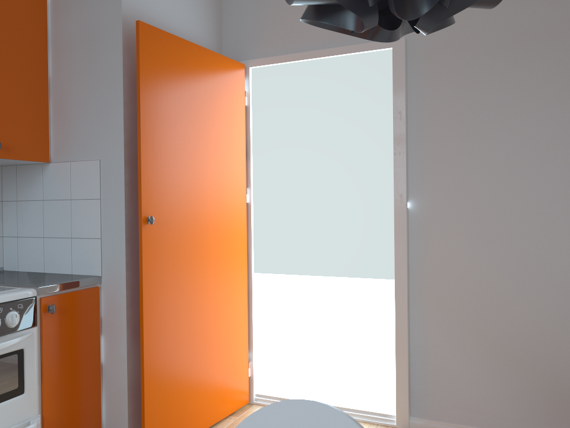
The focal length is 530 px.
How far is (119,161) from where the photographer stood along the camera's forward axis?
2.41 metres

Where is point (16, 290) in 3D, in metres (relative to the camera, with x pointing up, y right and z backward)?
(-0.31, -1.07, -2.08)

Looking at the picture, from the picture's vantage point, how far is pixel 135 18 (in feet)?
8.15

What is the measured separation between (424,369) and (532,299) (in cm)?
65

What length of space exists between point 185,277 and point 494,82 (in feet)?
5.95

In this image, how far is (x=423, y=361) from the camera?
2.79 metres

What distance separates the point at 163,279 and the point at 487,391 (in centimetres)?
170

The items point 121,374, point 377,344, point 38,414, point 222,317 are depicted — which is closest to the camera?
point 38,414

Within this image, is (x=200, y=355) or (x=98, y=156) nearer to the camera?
(x=98, y=156)

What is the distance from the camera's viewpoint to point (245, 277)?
3.11 meters

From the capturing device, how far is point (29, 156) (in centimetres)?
247

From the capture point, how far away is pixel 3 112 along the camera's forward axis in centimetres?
233

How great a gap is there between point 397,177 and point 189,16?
1448mm

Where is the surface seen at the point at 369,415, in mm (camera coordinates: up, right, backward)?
(-1098, 462, -2898)

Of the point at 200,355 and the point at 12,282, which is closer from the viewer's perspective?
the point at 12,282

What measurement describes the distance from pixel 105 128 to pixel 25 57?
0.51 meters

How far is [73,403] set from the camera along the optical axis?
90.9 inches

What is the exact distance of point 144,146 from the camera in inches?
93.2

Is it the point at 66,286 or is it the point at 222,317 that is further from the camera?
the point at 222,317

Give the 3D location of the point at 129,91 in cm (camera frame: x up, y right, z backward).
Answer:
(57, -73, -244)

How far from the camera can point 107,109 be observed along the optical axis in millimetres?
2438

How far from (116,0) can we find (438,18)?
2402 millimetres

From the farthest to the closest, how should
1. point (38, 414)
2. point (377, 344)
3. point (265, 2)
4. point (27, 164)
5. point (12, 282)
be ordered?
point (377, 344) > point (265, 2) > point (27, 164) > point (12, 282) > point (38, 414)
